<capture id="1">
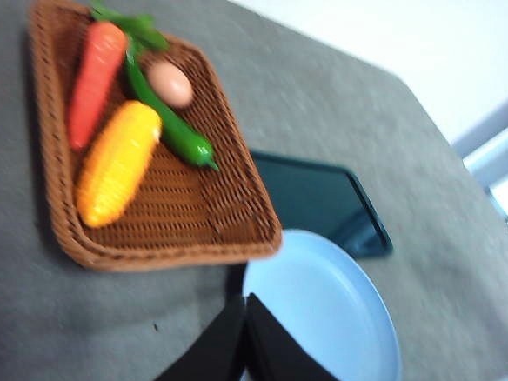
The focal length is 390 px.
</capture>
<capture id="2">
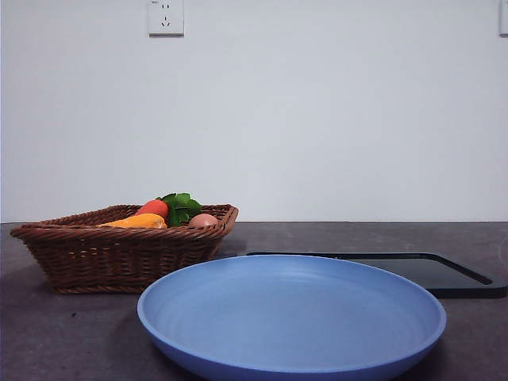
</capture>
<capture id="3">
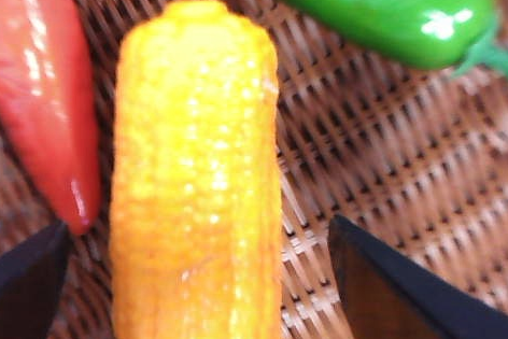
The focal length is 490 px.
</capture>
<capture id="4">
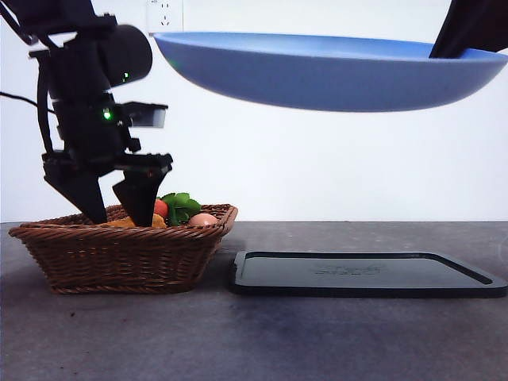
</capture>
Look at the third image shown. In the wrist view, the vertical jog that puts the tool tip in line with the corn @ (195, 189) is 1.3 cm up.
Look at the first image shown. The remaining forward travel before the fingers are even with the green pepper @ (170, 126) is 30.8 cm.
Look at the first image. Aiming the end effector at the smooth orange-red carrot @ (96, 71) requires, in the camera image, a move up.
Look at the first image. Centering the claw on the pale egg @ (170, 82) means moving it 8.4 cm left and 4.9 cm up.
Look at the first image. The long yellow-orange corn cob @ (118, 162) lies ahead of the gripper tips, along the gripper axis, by 20.9 cm.
